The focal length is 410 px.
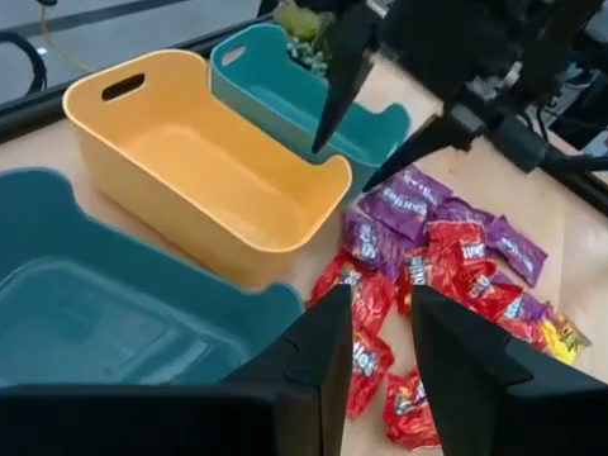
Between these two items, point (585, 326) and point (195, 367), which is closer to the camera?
point (195, 367)

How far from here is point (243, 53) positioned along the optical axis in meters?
0.454

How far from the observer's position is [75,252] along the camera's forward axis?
29.9 centimetres

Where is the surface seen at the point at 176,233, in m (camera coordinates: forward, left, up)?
(0.315, 0.093, -0.004)

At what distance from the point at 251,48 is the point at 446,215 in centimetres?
29.2

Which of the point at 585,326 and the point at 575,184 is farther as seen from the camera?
the point at 575,184

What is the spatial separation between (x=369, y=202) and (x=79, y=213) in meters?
0.282

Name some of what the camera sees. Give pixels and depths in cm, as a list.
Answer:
- small green plant (298, 25): 48.6 cm

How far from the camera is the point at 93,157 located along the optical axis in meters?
0.308

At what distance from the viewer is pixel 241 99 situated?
15.03 inches

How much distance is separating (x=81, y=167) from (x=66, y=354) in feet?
0.523

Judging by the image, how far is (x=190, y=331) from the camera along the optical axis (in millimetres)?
307

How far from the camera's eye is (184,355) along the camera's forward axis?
0.297 metres

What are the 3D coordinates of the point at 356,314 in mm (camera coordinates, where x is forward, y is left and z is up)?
(359, -47, -77)

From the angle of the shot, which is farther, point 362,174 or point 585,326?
point 585,326

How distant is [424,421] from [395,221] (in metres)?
0.210

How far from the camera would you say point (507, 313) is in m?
0.412

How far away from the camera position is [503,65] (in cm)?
19.5
